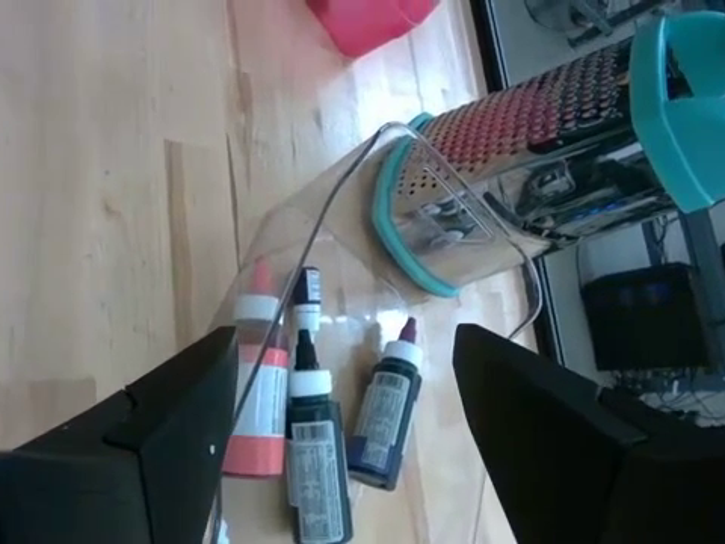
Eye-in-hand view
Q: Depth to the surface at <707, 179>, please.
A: 11 inches.
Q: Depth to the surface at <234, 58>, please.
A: 13 inches.
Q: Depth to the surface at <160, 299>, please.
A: 10 inches.
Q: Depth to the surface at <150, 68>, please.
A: 11 inches.
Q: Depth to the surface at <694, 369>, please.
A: 96 inches.
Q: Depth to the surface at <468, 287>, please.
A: 19 inches.
